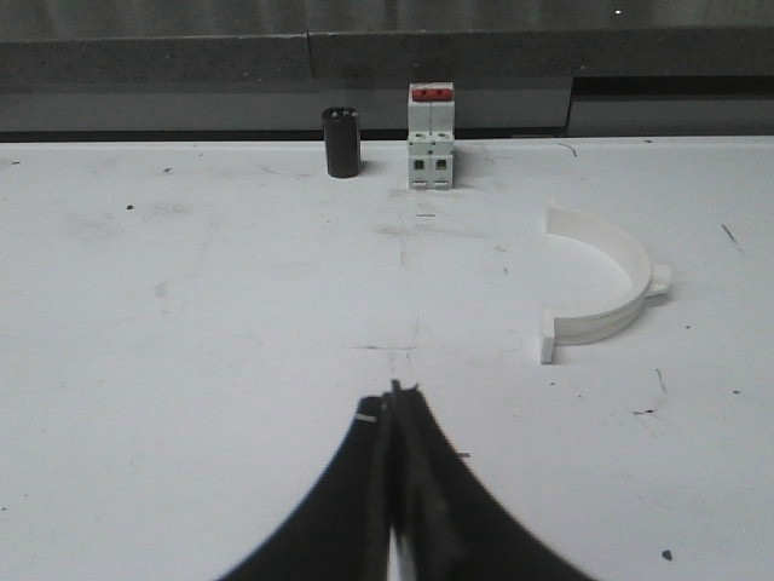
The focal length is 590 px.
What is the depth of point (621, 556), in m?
0.237
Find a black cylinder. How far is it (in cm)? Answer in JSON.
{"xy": [341, 141], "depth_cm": 47.9}
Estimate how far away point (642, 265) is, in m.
0.363
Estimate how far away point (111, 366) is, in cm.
33.1
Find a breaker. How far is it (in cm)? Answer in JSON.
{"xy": [432, 137], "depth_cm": 45.5}
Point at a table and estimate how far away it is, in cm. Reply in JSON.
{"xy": [218, 314], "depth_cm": 36.4}
